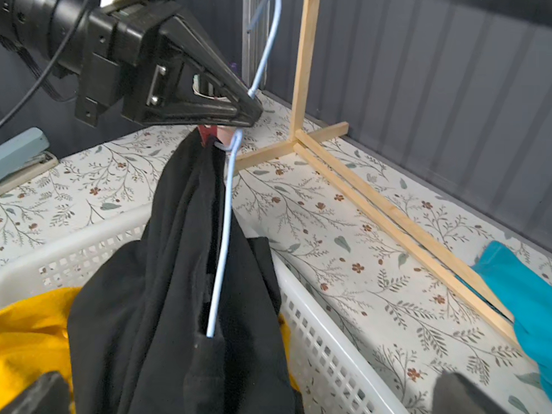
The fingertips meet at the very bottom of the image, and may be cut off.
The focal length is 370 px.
1. Which way should the end effector shift to line up with the black t-shirt @ x=190, y=316, left or right?
Left.
2. how far do the fingers have to go forward to get to the black t-shirt @ x=190, y=316
14.0 centimeters.
3. Robot, how far forward along the gripper's axis is the white basket @ x=346, y=392 from your fingertips?
15.5 centimeters.
4. sideways offset the white basket @ x=346, y=392 vs gripper
Right: 7.7 centimeters.
